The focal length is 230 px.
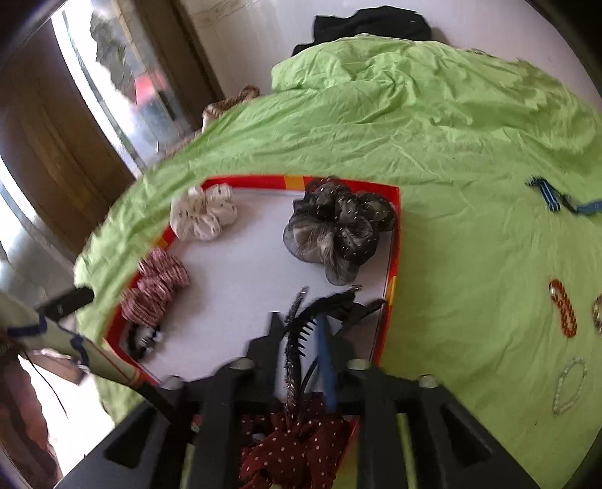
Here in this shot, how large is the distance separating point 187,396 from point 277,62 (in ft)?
3.597

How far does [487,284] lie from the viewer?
15.8cm

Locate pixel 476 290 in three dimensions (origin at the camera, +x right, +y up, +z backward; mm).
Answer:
(159, -26, -159)

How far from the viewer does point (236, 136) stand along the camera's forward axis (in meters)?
0.448

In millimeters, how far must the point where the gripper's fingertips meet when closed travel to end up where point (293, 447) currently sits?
73

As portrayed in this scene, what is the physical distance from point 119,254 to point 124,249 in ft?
0.041

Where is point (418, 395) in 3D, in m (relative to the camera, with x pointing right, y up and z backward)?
(0.042, -0.046, -0.061)

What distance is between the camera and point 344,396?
0.067m

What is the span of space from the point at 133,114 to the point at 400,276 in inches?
42.34

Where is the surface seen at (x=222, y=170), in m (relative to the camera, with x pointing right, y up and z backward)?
(-0.124, 0.150, -0.355)

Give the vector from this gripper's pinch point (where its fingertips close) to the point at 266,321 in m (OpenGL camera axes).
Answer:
(-0.026, -0.014, -0.058)

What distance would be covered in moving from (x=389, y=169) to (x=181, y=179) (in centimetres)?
34.5

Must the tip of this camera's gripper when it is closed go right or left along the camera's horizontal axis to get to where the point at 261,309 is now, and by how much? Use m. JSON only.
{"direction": "left", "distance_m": 0.031}

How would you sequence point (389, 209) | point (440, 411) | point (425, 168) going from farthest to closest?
point (425, 168), point (389, 209), point (440, 411)

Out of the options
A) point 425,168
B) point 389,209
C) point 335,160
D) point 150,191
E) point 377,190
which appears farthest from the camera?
point 150,191

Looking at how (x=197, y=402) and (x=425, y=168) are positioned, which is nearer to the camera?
(x=197, y=402)

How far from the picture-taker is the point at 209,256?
9.72 inches

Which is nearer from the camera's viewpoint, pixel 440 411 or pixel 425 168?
pixel 440 411

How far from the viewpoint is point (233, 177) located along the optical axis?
291 millimetres

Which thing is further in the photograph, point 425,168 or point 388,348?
point 425,168

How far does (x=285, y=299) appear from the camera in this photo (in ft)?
0.642

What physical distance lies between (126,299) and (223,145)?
39.0 cm

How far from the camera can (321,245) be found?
7.44 inches

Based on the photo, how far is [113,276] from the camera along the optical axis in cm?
27.0

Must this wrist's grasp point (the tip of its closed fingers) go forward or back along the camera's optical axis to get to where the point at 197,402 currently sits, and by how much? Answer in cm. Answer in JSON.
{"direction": "back", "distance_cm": 6.5}

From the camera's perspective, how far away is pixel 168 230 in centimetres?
26.3

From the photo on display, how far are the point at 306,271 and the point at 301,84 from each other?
0.537m
